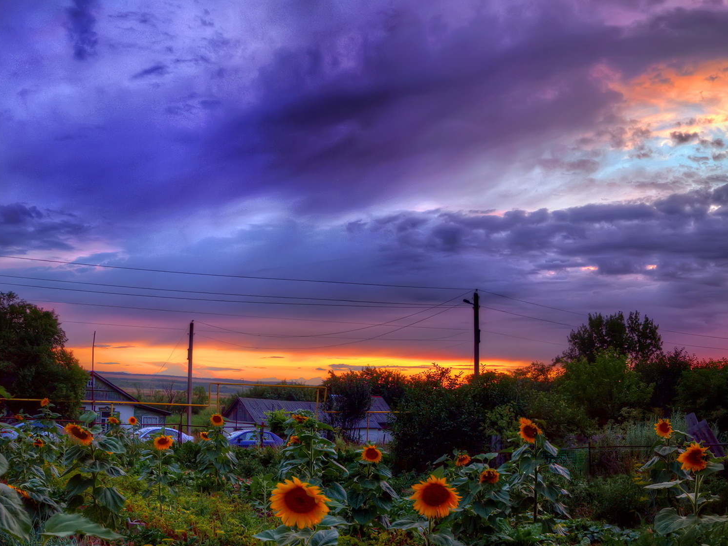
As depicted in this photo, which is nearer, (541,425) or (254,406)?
(541,425)

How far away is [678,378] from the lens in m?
32.3

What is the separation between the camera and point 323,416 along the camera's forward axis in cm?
2509

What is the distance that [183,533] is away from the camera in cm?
581

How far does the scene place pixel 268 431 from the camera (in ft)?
71.9

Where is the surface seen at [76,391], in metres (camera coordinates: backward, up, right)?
(-32.56, -5.63, -13.64)

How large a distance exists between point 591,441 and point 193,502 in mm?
8203

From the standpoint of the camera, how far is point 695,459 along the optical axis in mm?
4489

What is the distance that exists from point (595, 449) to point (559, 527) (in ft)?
19.7

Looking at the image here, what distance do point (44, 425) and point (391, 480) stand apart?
20.0ft

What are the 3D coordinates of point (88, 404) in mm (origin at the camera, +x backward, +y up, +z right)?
(-33672, -6475, -13513)

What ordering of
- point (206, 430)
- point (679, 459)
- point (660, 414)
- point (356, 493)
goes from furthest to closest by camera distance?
point (660, 414), point (206, 430), point (356, 493), point (679, 459)

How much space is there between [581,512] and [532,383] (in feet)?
22.1

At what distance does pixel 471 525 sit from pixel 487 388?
10.5 m

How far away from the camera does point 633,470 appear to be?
33.7 feet

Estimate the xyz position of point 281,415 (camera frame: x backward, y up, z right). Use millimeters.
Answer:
(-17755, -3756, -2146)

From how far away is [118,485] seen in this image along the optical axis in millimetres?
9003

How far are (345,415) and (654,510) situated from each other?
18.1 m

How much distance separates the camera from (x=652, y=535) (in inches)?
212

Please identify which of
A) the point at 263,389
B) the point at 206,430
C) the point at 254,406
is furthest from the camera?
the point at 263,389

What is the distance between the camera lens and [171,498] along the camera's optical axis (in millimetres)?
7875

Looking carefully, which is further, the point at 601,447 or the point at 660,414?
the point at 660,414

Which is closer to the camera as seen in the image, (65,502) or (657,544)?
(657,544)
